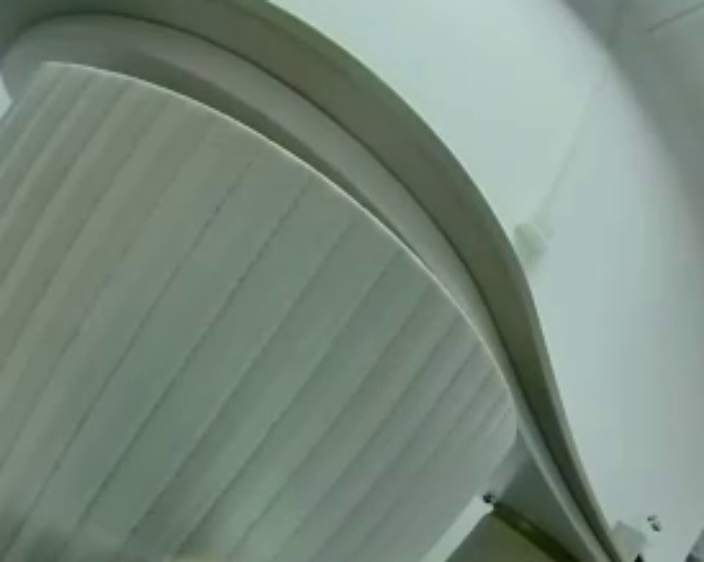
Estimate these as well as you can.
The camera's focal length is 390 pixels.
The z-distance from the camera to point (515,193) is 1.050 metres.
The z-distance from the camera to point (463,224) is 0.171 metres.
The z-distance from the camera to point (517,558) is 0.522 metres.
The z-distance from the camera to point (378,337) is 0.113 metres.
